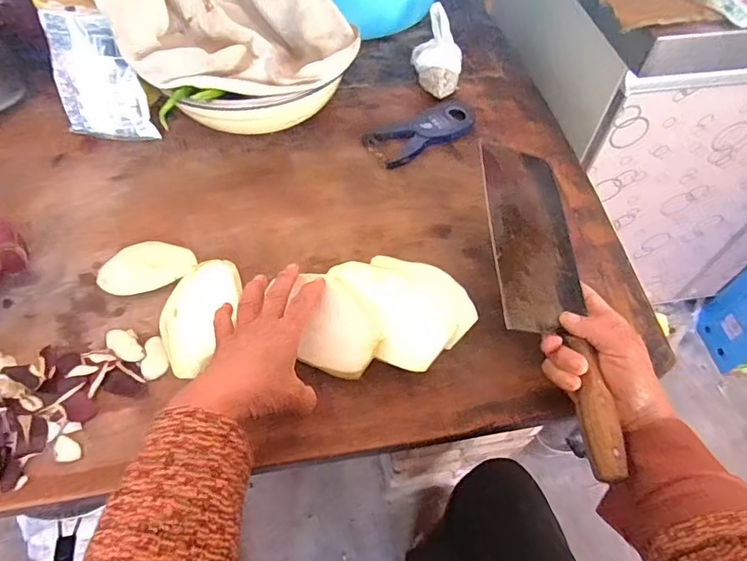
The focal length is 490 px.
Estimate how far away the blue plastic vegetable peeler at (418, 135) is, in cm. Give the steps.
Opposite edges: (368, 149), (469, 108)
True size ≈ 13.4 cm
Apparent size = √((469 − 368)² + (149 − 108)²) = 109 px
Depth = focal length × true size ÷ apparent size = 490 × 13.4 ÷ 109 = 60.2 cm
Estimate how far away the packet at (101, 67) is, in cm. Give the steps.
Opposite edges: (68, 6), (118, 140)
True size ≈ 16.2 cm
Apparent size = √((118 − 68)² + (140 − 6)²) = 143 px
Depth = focal length × true size ÷ apparent size = 490 × 16.2 ÷ 143 = 55.5 cm
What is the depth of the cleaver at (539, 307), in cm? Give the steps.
Opposite edges: (510, 148), (598, 479)
True size ≈ 30.5 cm
Apparent size = √((598 − 510)² + (479 − 148)²) = 342 px
Depth = focal length × true size ÷ apparent size = 490 × 30.5 ÷ 342 = 43.7 cm
